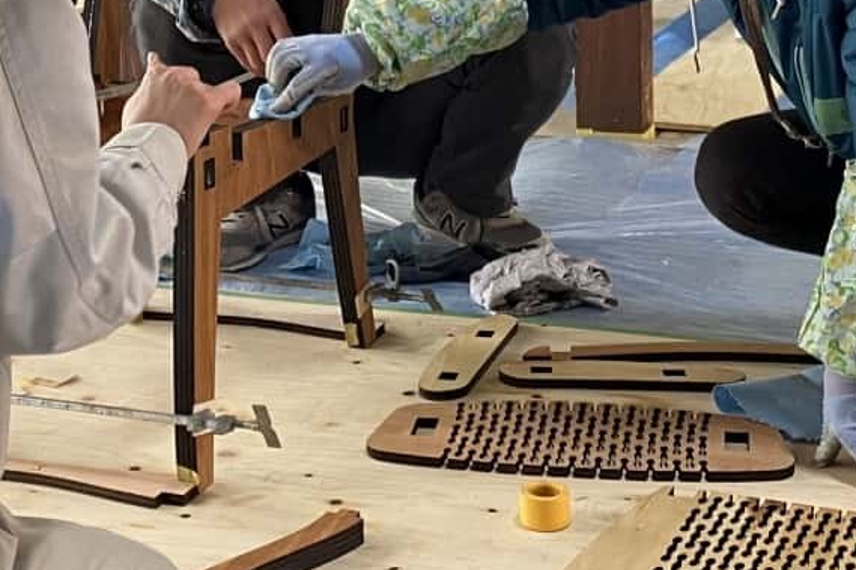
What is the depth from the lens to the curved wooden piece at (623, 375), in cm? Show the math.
Edge pixels: (497, 373), (745, 377)
Physical size parallel to the image plane: about 33.3 cm
Size in pixels = sqrt((745 - 497)^2 + (377 - 373)^2) = 248 px
Focal length: about 1740 px
Distance from the camera = focal length * physical size / size in pixels = 1740 * 33.3 / 248 = 233.6 cm
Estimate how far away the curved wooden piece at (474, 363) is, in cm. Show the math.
Edge pixels: (502, 315), (428, 400)
Physical size parallel to the image plane: about 15.5 cm
Size in pixels = sqrt((502 - 428)^2 + (400 - 315)^2) = 113 px
Distance from the camera = focal length * physical size / size in pixels = 1740 * 15.5 / 113 = 238.7 cm
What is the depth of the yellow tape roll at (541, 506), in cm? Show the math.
Edge pixels: (518, 506), (572, 506)
Physical size parallel to the image plane: about 6.0 cm
Size in pixels = 572 - 518 = 54 px
Distance from the camera = focal length * physical size / size in pixels = 1740 * 6.0 / 54 = 193.3 cm
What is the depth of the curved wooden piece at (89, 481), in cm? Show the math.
Edge pixels: (2, 478), (199, 491)
Physical size parallel to the image plane: about 23.5 cm
Size in pixels = sqrt((199 - 2)^2 + (491 - 478)^2) = 197 px
Distance from the camera = focal length * physical size / size in pixels = 1740 * 23.5 / 197 = 207.6 cm
